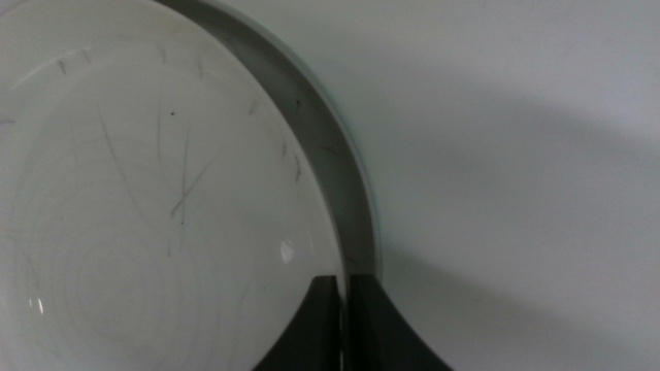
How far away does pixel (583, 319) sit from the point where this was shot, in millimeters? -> 157
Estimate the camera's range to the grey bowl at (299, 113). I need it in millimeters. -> 166
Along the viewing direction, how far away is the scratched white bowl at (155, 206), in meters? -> 0.146
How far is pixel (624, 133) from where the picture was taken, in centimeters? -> 14.5
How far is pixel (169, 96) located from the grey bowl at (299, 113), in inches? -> 1.8
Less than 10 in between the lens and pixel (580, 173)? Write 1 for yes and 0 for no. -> 1
